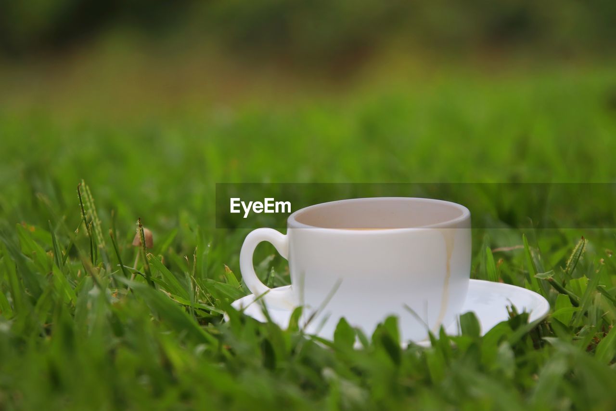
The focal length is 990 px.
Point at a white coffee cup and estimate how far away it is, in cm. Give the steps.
Pixel: (371, 263)
Endpoints: (239, 263), (468, 263)
Size in the image = 468 − 239 = 229 px
True size ≈ 9.9 cm
Distance = focal length × true size ÷ size in the image = 990 × 9.9 ÷ 229 = 42.8 cm
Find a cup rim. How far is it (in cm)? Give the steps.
Pixel: (418, 199)
Endpoints: (288, 218), (470, 211)
Size in the image = √((470 − 288)² + (218 − 211)²) = 182 px
True size ≈ 8.0 cm
Distance = focal length × true size ÷ size in the image = 990 × 8.0 ÷ 182 = 43.5 cm
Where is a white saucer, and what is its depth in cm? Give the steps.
Pixel: (477, 301)
Endpoints: (225, 316), (548, 304)
Size in the image = √((548 − 225)² + (316 − 304)²) = 323 px
True size ≈ 14.9 cm
Distance = focal length × true size ÷ size in the image = 990 × 14.9 ÷ 323 = 45.7 cm
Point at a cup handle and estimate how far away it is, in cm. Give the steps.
Pixel: (250, 270)
Endpoints: (257, 228), (272, 302)
Size in the image = √((272 − 257)² + (302 − 228)²) = 76 px
True size ≈ 3.5 cm
Distance = focal length × true size ÷ size in the image = 990 × 3.5 ÷ 76 = 45.6 cm
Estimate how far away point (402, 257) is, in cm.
41.8
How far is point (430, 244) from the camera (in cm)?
42.1
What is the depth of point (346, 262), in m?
0.421
